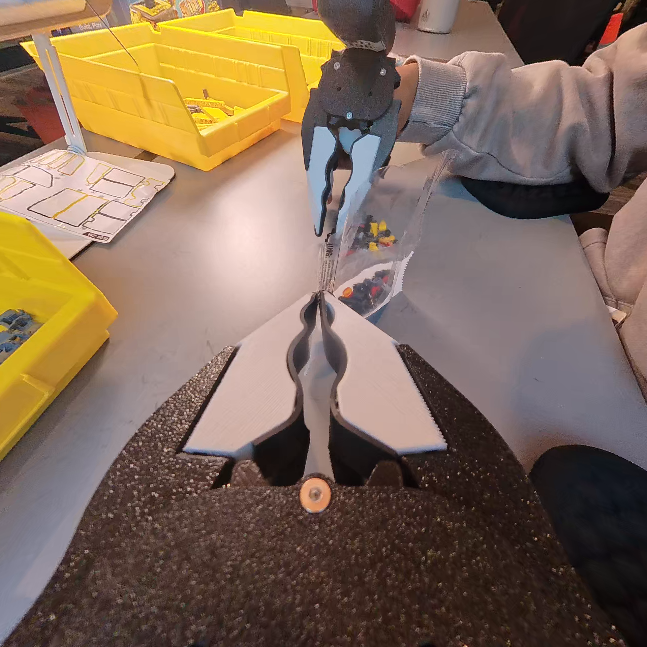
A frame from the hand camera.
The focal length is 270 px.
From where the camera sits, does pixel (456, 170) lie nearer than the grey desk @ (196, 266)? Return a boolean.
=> False
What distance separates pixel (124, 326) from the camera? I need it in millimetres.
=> 234 mm
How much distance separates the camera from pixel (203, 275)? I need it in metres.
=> 0.272 m
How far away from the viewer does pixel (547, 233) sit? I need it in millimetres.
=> 329 mm
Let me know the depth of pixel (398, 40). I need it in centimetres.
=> 67.3 cm
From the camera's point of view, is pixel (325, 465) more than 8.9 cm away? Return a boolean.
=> True
